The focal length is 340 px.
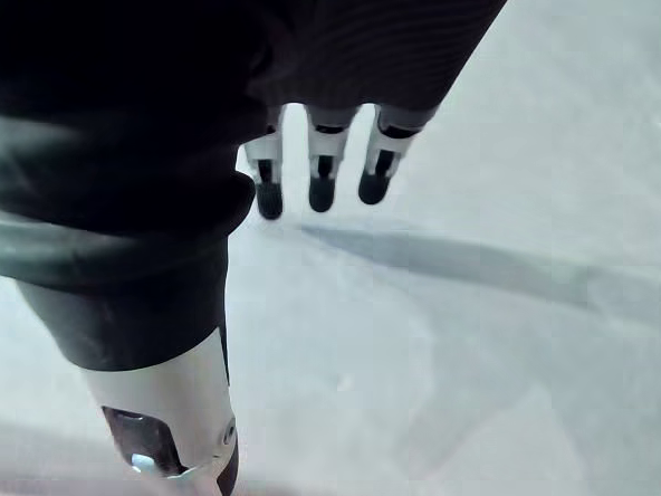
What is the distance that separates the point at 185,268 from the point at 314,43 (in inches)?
1.81

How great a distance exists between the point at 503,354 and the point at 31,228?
8.36 inches

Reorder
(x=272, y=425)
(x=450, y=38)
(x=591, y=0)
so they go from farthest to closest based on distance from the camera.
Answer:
(x=591, y=0)
(x=272, y=425)
(x=450, y=38)

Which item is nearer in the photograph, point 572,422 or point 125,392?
point 125,392

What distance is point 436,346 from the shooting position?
18.9 centimetres

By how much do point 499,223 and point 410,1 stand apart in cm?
18.8

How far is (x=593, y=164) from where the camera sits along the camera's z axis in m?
0.240

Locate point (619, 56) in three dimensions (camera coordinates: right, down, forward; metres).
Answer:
(0.235, -0.156, 0.276)

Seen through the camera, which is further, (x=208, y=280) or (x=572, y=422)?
(x=572, y=422)

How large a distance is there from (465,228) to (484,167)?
48mm

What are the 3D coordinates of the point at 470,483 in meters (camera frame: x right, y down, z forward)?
(0.072, 0.121, 0.170)

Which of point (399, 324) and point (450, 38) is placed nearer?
point (450, 38)

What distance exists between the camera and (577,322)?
20.4 cm

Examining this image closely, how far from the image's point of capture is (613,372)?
197 mm

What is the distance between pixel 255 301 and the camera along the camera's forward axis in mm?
183

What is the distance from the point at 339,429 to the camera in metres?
0.170

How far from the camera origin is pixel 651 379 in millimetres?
199

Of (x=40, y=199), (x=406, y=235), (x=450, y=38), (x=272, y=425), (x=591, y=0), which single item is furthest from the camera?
(x=591, y=0)

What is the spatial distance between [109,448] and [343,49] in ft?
0.633

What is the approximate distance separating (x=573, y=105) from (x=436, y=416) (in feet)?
0.800

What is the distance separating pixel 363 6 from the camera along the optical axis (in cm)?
5.6

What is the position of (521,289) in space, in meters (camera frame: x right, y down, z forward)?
(0.117, 0.025, 0.206)

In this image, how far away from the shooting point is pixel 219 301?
0.248ft
